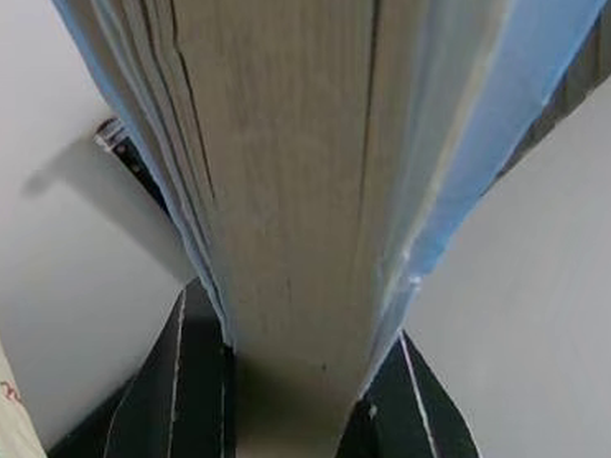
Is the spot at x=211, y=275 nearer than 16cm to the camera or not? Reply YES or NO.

YES

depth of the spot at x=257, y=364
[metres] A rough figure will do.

0.07m

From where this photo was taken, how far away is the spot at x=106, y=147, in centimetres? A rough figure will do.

93cm

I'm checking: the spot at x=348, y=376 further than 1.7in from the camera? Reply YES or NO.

YES

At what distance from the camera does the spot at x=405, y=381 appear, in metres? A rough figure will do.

0.08m

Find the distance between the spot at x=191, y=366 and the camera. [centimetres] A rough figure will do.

7cm

